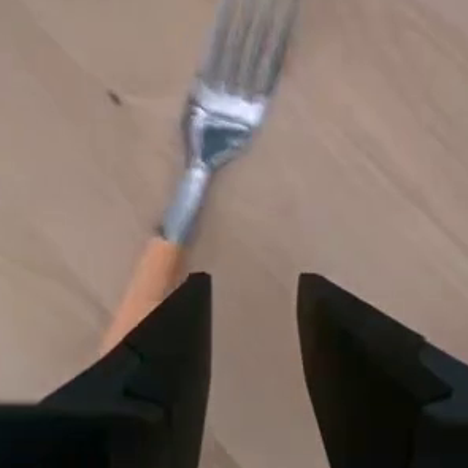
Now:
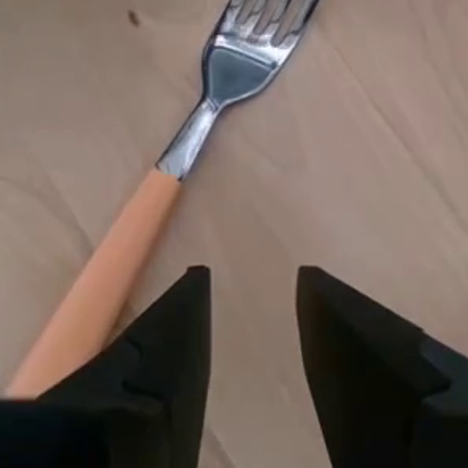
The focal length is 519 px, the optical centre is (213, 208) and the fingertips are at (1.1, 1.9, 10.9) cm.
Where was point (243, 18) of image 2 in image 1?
[215, 83]
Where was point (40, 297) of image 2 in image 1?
[65, 363]
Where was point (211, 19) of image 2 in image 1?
[185, 89]
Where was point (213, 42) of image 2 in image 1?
[190, 108]
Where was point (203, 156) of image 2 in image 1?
[200, 215]
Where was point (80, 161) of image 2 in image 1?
[87, 238]
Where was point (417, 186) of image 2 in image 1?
[405, 211]
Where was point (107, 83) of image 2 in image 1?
[100, 162]
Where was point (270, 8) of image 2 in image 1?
[238, 72]
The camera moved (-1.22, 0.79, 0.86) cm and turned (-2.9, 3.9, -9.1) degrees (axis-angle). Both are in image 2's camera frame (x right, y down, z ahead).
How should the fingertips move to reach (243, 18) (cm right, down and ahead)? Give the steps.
Match in image 1: (215, 83)
Lens distortion: small
With the camera's turn undone = (215, 83) rotated by (2.9, -3.9, 9.1) degrees = (202, 54)
Parallax in x = 202 - 243 = -41 px
Pixels from centre = 202 - 213 = -11 px
Depth = (focal length * move right - pixels from centre * move ahead) / parallax = (519 * (-1.22) - (-11) * 0.86) / (-41) = (-633.18 - (-9.46)) / (-41) = -623.72 / (-41) = 15.2 cm
Right of the camera = (x - centre x) * depth / focal length = (243 - 213) * 15.2 / 519 = 0.9 cm
Down from the camera = (y - centre y) * depth / focal length = (18 - 208) * 15.2 / 519 = -5.6 cm
Offset = (right, down, depth) - fingertips = (0.9, -5.6, 15.2) - (1.1, 1.9, 10.9) = (-0.2, -7.5, 4.3) cm
Between the fingers? no
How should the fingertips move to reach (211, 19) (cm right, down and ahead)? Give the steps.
Match in image 1: (185, 89)
Lens distortion: small
With the camera's turn undone = (185, 89) rotated by (2.9, -3.9, 9.1) degrees = (171, 55)
Parallax in x = 171 - 211 = -40 px
Pixels from centre = 171 - 213 = -42 px
Depth = (focal length * move right - pixels from centre * move ahead) / parallax = (519 * (-1.22) - (-42) * 0.86) / (-40) = (-633.18 - (-36.12)) / (-40) = -597.06 / (-40) = 14.9 cm
Right of the camera = (x - centre x) * depth / focal length = (211 - 213) * 14.9 / 519 = -0.1 cm
Down from the camera = (y - centre y) * depth / focal length = (19 - 208) * 14.9 / 519 = -5.4 cm
Offset = (right, down, depth) - fingertips = (-0.1, -5.4, 14.9) - (1.1, 1.9, 10.9) = (-1.2, -7.3, 4.0) cm
Between the fingers? no
